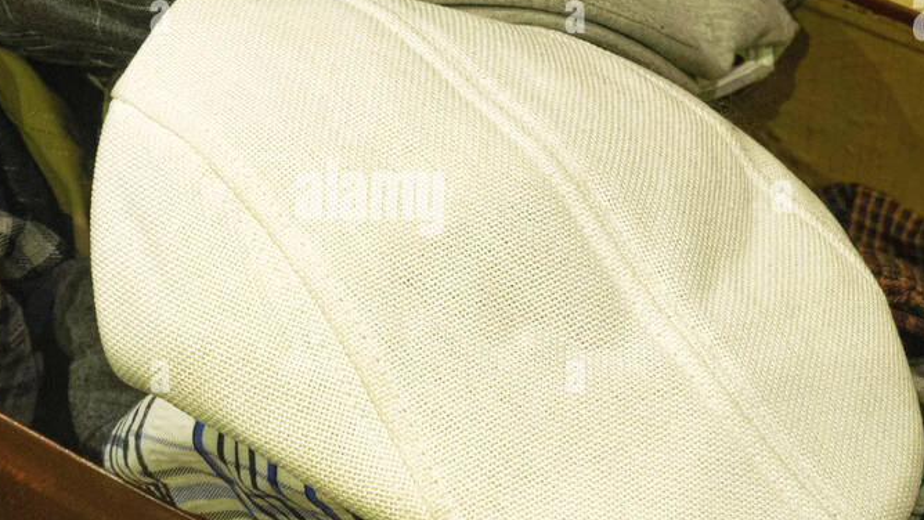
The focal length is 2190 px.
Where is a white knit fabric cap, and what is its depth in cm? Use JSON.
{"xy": [501, 298], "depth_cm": 61.5}
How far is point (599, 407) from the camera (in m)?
0.611
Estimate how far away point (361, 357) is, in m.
0.609
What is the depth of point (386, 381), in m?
0.607
